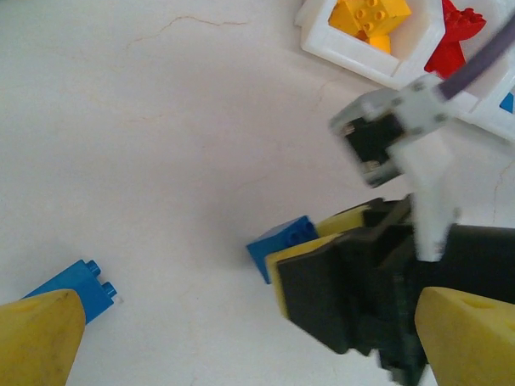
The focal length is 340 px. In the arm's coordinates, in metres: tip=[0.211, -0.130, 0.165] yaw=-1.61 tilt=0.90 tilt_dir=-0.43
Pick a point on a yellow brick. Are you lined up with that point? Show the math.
Yellow brick: at (383, 10)
Where the gripper would land if it went straight down: (152, 307)
Offset right in the image ≈ 0.187 m
Offset up in the image ≈ 0.274 m
Image right, in the arm's axes = (cos(yaw), sin(yaw)) = (cos(-1.61), sin(-1.61)) = (-0.039, -0.999)
Image up, in the arm's axes = (-sin(yaw), cos(yaw)) = (0.999, -0.039)
Move = offset right * image right + offset up * image up = 0.187 * (-0.039, -0.999) + 0.274 * (0.999, -0.039) = (0.266, -0.197) m
Target = tip + move = (0.211, -0.130) + (0.266, -0.197) = (0.477, -0.327) m
Length of the move = sqrt(0.266^2 + (-0.197)^2) = 0.331 m
Lined up (within 0.02 m)? 0.331 >= 0.02, so no
